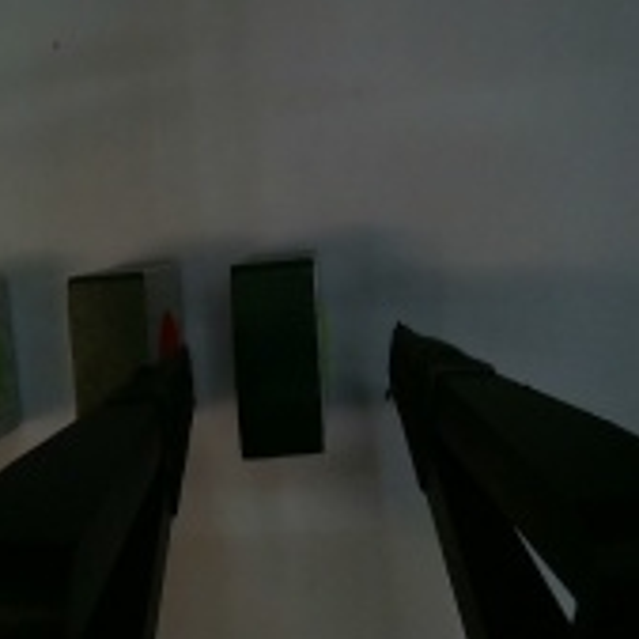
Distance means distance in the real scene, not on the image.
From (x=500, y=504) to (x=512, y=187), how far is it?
10.0 cm

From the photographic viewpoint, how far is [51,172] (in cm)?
18.1

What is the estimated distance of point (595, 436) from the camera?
0.094 m

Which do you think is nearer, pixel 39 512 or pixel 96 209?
pixel 39 512

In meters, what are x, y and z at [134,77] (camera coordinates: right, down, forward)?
(-0.058, -0.057, 0.178)

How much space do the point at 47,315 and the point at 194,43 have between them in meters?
0.080

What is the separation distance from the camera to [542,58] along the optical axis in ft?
0.575

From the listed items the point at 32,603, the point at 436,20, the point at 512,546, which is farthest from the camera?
the point at 436,20

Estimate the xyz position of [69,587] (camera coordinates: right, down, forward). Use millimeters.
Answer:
(-30, 24, 69)

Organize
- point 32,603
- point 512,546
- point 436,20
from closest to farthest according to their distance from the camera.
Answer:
point 32,603, point 512,546, point 436,20

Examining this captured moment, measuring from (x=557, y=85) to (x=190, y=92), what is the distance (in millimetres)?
108

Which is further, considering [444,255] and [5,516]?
[444,255]

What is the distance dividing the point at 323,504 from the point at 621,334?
0.097 metres

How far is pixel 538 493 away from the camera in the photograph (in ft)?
0.279

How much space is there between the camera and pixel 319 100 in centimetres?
17.7

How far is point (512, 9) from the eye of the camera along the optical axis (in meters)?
0.174

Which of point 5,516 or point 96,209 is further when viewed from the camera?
point 96,209

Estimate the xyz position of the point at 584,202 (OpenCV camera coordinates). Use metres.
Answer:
(0.077, -0.026, 0.179)

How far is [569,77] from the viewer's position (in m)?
0.176

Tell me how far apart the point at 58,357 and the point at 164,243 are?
0.148ft

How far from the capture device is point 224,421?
0.608 ft

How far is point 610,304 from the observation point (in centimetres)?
18.1

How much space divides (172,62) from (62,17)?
37 millimetres
